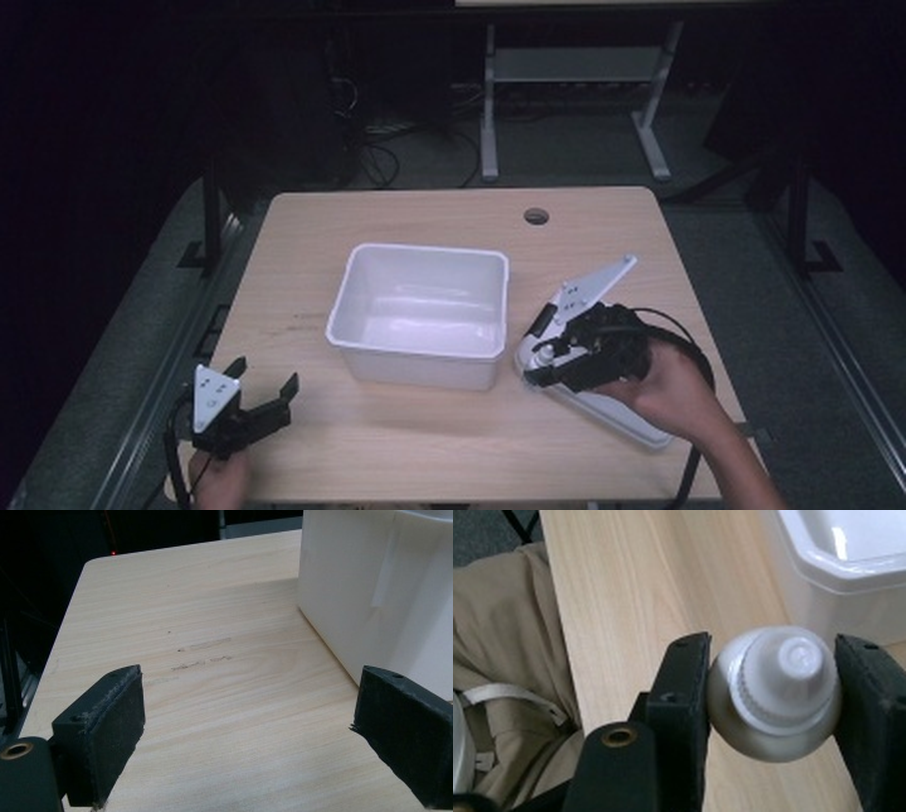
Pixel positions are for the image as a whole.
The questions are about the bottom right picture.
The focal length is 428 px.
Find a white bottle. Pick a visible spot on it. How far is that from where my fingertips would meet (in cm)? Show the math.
Where the fingertips would meet: pixel (762, 660), depth ≈ 11.2 cm
White bottle: pixel (775, 695), depth ≈ 8.3 cm
Forward = object depth − fingertip depth = 8.3 − 11.2 = -2.9 cm
Right of the fingertips ≈ 0.0 cm
Down from the fingertips ≈ 0.5 cm
Total distance = √(forward² + right² + down²) = √((-2.9)² + 0.0² + 0.5²) = 2.9 cm
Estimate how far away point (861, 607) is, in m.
0.19
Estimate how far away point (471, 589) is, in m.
0.39
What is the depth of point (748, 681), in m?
0.08
